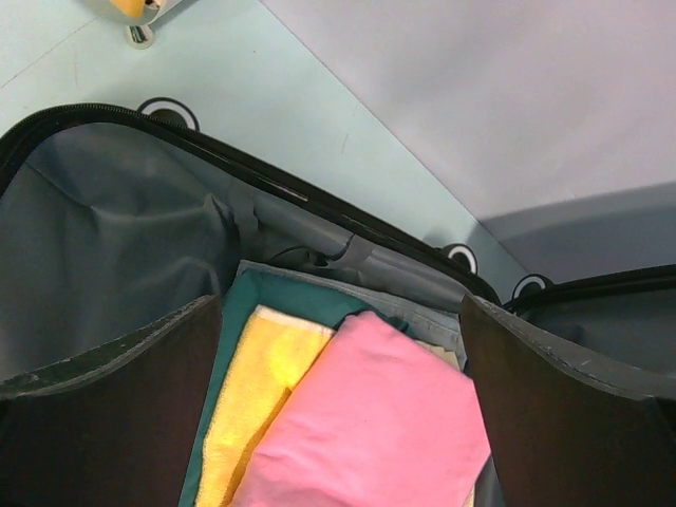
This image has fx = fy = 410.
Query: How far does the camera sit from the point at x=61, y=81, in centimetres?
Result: about 36.7 cm
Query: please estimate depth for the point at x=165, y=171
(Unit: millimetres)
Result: about 326 mm
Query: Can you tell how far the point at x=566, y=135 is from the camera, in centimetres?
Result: about 39.2 cm
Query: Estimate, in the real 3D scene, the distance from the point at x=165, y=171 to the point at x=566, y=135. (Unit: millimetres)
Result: about 365 mm
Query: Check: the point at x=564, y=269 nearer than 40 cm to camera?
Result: no
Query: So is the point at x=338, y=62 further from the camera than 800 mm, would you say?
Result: no
